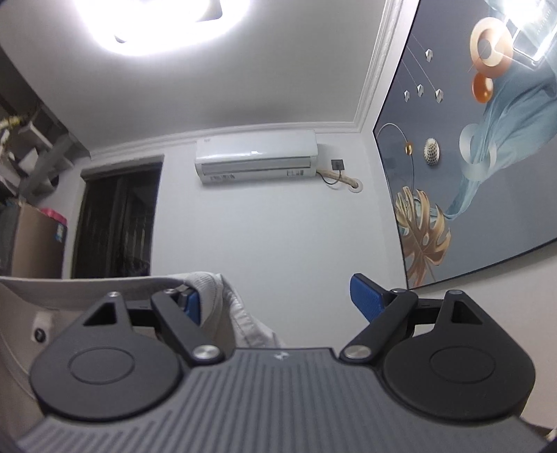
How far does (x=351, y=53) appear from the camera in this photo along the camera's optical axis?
130.0cm

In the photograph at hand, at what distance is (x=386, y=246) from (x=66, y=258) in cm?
268.4

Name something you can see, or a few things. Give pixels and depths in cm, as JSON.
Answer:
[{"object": "large painting", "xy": [470, 157], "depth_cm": 64.9}, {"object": "air conditioner", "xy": [256, 155], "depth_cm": 160.6}]

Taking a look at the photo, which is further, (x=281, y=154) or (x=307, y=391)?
(x=281, y=154)

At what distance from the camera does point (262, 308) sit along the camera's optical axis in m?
1.515

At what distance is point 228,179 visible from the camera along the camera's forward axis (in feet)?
5.893

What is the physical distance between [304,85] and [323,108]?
0.258 meters

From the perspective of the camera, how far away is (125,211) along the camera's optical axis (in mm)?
1979

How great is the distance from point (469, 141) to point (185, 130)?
1.923m

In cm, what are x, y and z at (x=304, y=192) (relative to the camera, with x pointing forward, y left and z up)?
(173.7, -14.3, 17.1)

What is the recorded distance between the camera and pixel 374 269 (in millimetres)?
1518

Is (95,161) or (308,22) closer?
(308,22)

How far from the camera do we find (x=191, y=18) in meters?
1.054

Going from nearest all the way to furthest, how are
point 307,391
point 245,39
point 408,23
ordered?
1. point 307,391
2. point 408,23
3. point 245,39

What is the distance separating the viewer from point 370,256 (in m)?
1.549

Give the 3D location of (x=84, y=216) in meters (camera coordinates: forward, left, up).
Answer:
(1.977, 1.932, 0.012)

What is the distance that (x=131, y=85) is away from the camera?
4.663 ft

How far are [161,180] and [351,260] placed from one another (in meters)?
1.543
